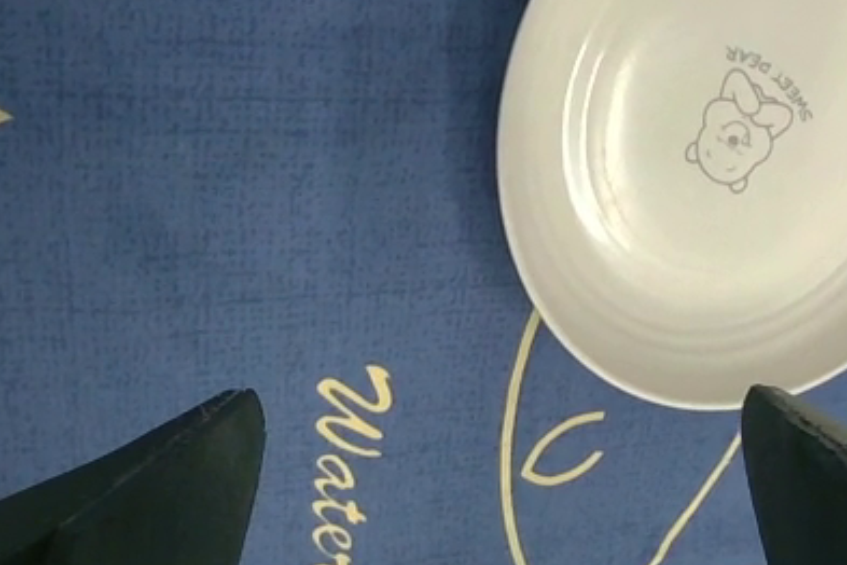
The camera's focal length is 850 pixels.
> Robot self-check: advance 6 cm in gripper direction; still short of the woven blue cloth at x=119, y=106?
Yep.
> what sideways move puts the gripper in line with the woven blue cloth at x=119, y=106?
10.5 cm to the left.
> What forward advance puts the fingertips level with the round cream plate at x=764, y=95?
16.2 cm.
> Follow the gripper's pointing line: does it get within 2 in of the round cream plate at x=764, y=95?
Nope.
